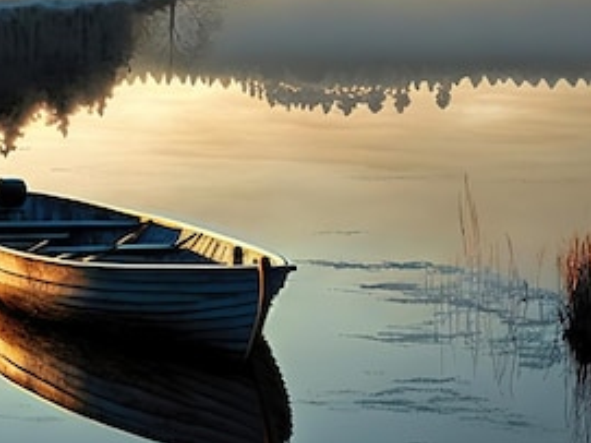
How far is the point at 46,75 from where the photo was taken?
45545 mm

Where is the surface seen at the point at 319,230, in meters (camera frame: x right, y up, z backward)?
(0.27, -0.10, -23.24)

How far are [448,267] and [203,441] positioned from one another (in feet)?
22.6

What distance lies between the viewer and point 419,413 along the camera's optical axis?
14876 millimetres

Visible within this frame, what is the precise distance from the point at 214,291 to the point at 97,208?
14.4ft

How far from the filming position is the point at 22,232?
748 inches

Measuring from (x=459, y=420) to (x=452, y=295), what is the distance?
4225mm

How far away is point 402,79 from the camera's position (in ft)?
153

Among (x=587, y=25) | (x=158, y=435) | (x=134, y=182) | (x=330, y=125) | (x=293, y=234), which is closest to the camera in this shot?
(x=158, y=435)

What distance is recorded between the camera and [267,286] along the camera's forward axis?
50.5 ft

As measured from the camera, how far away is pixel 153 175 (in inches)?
1137

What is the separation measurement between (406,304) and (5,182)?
159 inches

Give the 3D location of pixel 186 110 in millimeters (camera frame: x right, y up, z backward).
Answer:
(-2036, 2076, -38990)

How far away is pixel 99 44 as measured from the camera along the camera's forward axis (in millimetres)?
54929

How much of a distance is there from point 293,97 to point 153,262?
81.7 feet

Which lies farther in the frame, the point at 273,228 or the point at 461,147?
the point at 461,147

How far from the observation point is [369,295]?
19019mm

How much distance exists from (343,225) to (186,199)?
3473mm

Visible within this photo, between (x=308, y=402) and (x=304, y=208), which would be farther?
(x=304, y=208)

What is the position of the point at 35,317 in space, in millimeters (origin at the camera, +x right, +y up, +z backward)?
(-2134, -789, -17192)

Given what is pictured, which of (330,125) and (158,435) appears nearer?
(158,435)

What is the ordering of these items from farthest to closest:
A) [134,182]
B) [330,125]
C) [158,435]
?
1. [330,125]
2. [134,182]
3. [158,435]

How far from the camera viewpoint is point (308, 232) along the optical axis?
23.1 m
